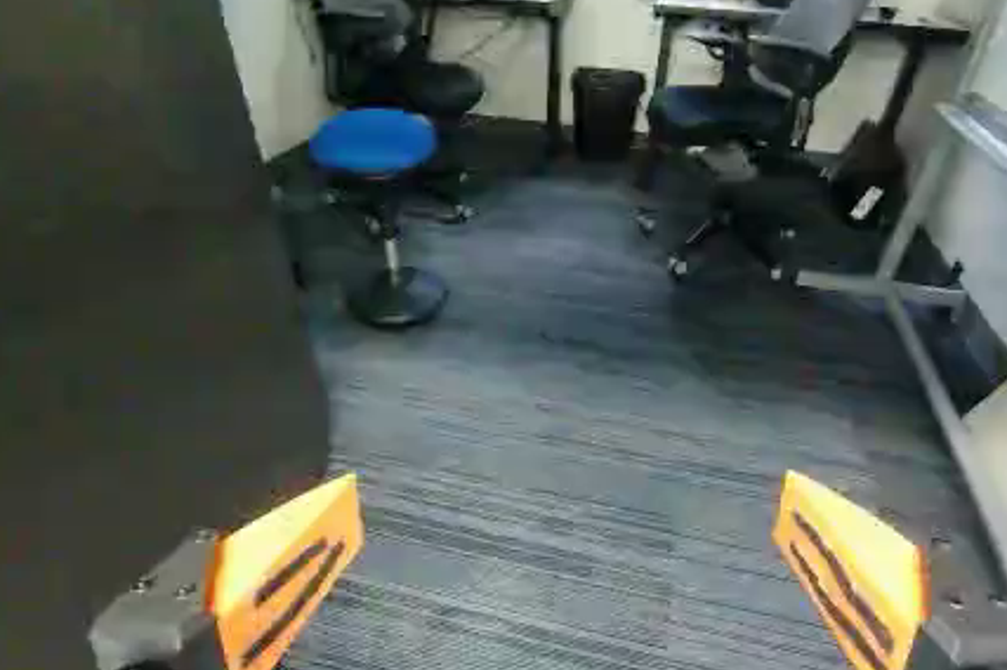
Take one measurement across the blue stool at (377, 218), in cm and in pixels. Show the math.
True size ~ 60.8 cm
Edges: (369, 108), (386, 327)
Size in pixels = sqrt((386 - 369)**2 + (327 - 108)**2) = 220 px
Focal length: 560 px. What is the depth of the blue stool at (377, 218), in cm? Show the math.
Distance from the camera = focal length * true size / size in pixels = 560 * 60.8 / 220 = 154.8 cm
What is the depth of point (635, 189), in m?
2.728
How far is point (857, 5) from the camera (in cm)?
164.5
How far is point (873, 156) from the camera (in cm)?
247.6
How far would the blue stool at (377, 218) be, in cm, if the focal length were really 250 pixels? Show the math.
Distance from the camera = focal length * true size / size in pixels = 250 * 60.8 / 220 = 69.1 cm
